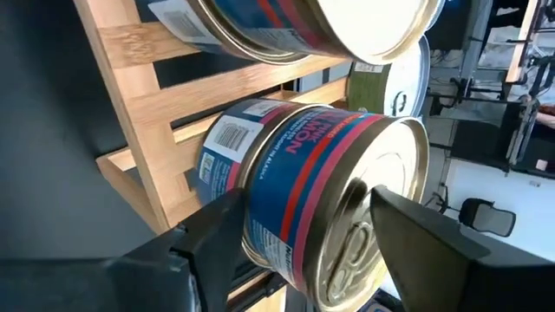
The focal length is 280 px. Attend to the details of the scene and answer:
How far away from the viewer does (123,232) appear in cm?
29.5

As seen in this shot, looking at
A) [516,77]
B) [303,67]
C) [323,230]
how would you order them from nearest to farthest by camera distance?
[323,230] → [303,67] → [516,77]

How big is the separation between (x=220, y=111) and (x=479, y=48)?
2.79m

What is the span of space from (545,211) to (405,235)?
172.89 inches

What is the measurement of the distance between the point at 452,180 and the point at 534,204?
0.87 meters

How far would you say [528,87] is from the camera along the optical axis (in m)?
2.30

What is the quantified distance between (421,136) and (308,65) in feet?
0.30

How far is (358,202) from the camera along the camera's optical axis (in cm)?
10.1

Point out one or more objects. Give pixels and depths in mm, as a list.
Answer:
- blue-and-red tin (321,187): 94 mm

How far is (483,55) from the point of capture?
2389 mm

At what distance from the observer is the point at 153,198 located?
5.60 inches

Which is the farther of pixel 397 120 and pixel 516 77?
pixel 516 77

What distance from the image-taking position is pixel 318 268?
0.09 metres

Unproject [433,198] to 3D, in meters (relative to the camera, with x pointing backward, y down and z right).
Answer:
(-3.904, 0.578, 2.187)

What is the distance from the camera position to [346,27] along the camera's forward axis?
0.227 feet

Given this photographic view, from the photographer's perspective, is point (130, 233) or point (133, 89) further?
point (130, 233)

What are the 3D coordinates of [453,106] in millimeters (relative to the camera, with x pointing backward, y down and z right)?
(-2689, -483, 1701)

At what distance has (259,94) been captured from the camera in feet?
0.58
